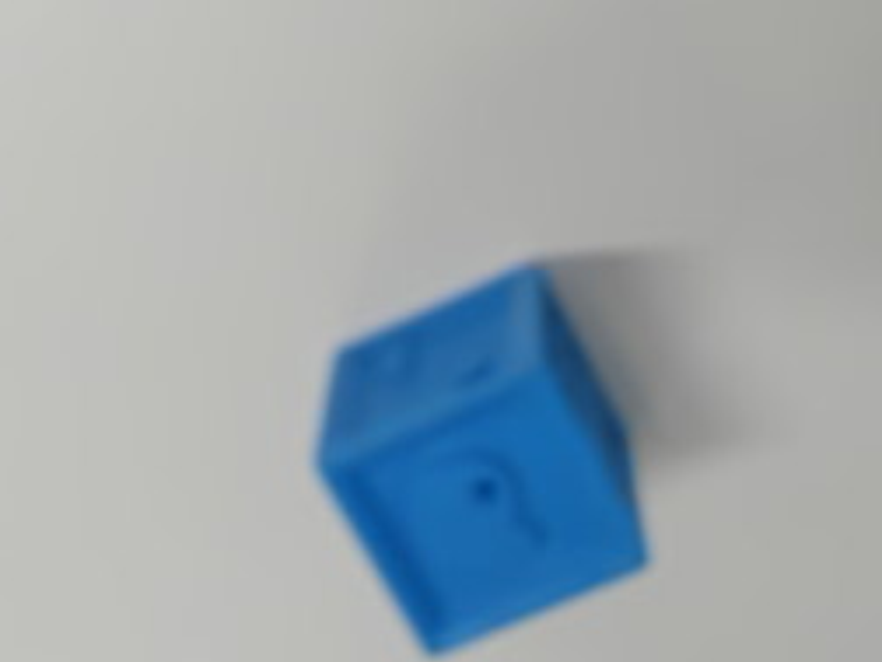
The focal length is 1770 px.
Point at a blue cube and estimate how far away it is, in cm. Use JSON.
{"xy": [477, 471], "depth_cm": 36.4}
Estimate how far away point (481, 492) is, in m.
0.367
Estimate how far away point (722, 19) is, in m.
0.384
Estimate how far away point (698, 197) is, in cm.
39.8
